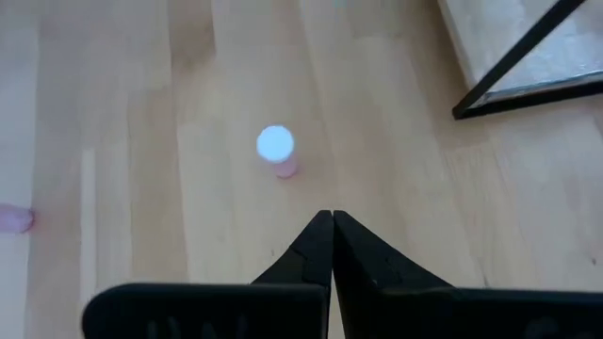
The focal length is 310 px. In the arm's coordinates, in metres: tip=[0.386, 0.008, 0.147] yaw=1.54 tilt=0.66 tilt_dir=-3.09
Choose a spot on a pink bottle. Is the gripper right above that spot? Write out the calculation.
Pink bottle: pixel (15, 216)
Going straight down, the gripper lands at: (329, 251)
Gap right in the image ~ -0.268 m
Gap up in the image ~ 0.030 m
Image right, in the arm's axes = (cos(yaw), sin(yaw)) = (cos(1.54), sin(1.54)) = (0.031, 1.000)
Image up, in the arm's axes = (-sin(yaw), cos(yaw)) = (-1.000, 0.031)
Move = gap right * image right + gap up * image up = -0.268 * (0.031, 1.000) + 0.030 * (-1.000, 0.031) = (-0.038, -0.267) m
Goal = tip + move = (0.386, 0.008) + (-0.038, -0.267) = (0.348, -0.259) m
Distance to move = sqrt((-0.038)**2 + (-0.267)**2) = 0.270 m
Lined up (within 0.02 m)? 0.270 >= 0.02, so no
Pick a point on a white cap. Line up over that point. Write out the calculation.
White cap: pixel (275, 139)
Going straight down, the gripper lands at: (329, 251)
Gap right in the image ~ -0.036 m
Gap up in the image ~ 0.074 m
Image right, in the arm's axes = (cos(yaw), sin(yaw)) = (cos(1.54), sin(1.54)) = (0.031, 1.000)
Image up, in the arm's axes = (-sin(yaw), cos(yaw)) = (-1.000, 0.031)
Move = gap right * image right + gap up * image up = -0.036 * (0.031, 1.000) + 0.074 * (-1.000, 0.031) = (-0.075, -0.034) m
Goal = tip + move = (0.386, 0.008) + (-0.075, -0.034) = (0.311, -0.026) m
Distance to move = sqrt((-0.075)**2 + (-0.034)**2) = 0.082 m
Lined up before moving (within 0.02 m)? 0.082 >= 0.02, so no
